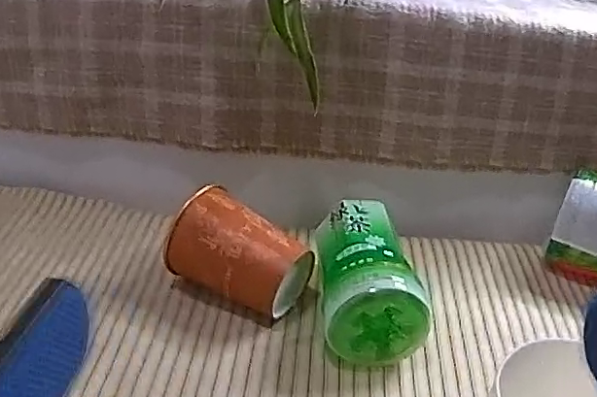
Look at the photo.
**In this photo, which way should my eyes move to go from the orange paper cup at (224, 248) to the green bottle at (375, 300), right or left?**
Right

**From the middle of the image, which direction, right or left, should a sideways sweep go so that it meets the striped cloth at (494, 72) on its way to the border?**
Right

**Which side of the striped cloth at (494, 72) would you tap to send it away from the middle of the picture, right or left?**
Left

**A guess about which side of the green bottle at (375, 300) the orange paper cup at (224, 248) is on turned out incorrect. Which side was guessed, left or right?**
Right

